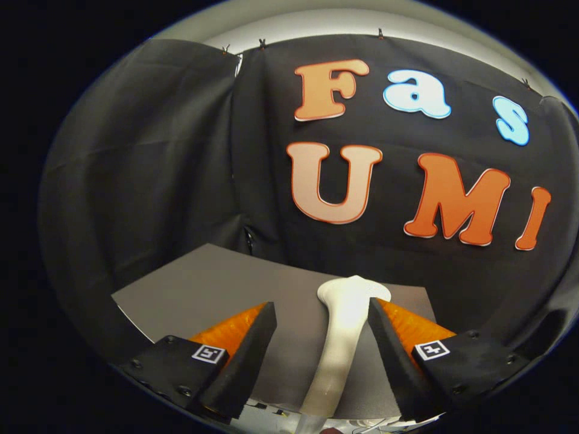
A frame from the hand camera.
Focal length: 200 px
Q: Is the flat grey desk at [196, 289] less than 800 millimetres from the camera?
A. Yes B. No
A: A. Yes
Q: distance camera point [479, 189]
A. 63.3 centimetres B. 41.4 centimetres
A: B. 41.4 centimetres
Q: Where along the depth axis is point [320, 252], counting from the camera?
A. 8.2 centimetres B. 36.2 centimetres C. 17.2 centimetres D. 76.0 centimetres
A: D. 76.0 centimetres
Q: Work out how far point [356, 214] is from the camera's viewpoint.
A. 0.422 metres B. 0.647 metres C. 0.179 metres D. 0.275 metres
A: B. 0.647 metres
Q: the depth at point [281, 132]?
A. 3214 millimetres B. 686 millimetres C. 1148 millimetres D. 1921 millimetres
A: B. 686 millimetres
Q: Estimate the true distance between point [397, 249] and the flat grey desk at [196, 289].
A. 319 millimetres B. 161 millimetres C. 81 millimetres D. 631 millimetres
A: D. 631 millimetres
